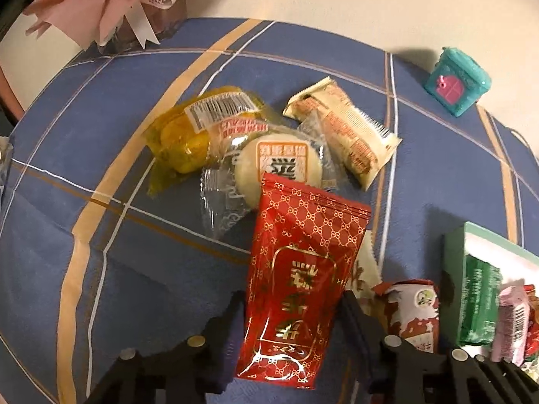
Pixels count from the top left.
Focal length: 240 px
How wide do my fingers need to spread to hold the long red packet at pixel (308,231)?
About 2 inches
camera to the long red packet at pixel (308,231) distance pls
About 4 inches
